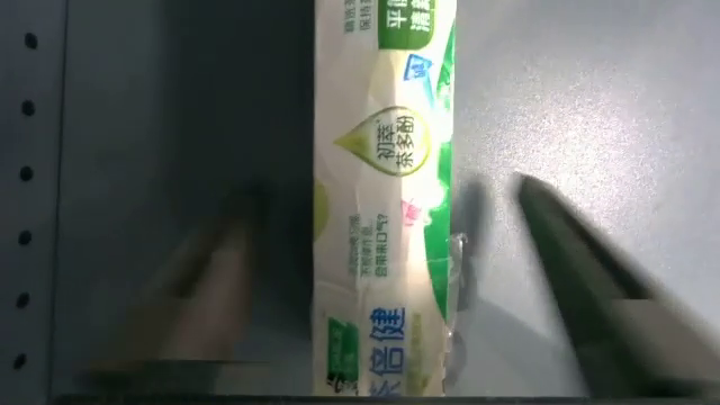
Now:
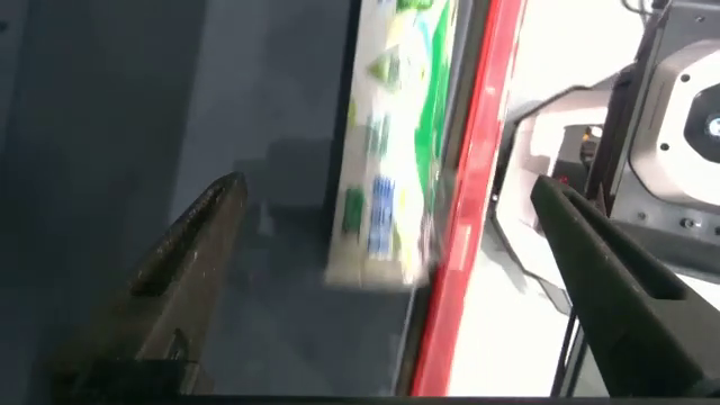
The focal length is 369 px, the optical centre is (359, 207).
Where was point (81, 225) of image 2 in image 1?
out of view
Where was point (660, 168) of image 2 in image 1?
out of view
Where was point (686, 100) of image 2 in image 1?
out of view
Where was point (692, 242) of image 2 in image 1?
out of view
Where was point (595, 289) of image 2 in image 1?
on the gripper
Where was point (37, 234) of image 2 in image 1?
out of view
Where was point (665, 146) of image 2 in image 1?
out of view
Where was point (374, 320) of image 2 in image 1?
out of view
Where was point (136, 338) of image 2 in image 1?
on the gripper
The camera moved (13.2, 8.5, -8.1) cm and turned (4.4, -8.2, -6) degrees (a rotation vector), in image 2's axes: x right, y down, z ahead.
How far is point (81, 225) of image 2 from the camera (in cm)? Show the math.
Match in image 1: out of view, so can't triangulate
Estimated depth ≈ 21.6 cm
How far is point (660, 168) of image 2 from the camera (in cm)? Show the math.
Match in image 1: out of view, so can't triangulate
Estimated depth ≈ 31.3 cm
